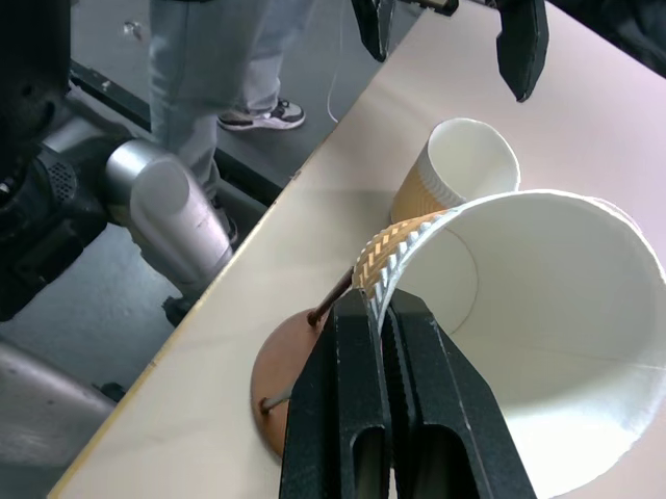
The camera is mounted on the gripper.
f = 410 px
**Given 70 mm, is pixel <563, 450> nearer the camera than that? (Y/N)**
N

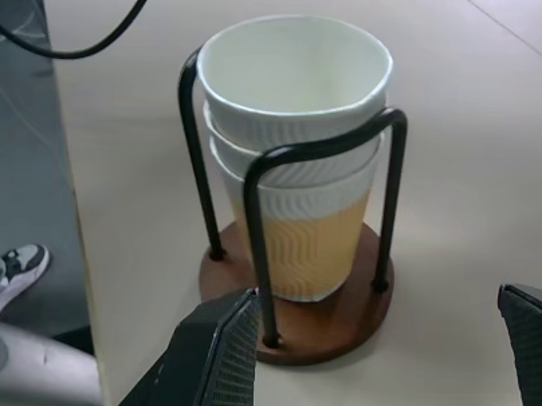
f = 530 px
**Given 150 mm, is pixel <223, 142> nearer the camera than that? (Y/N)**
N

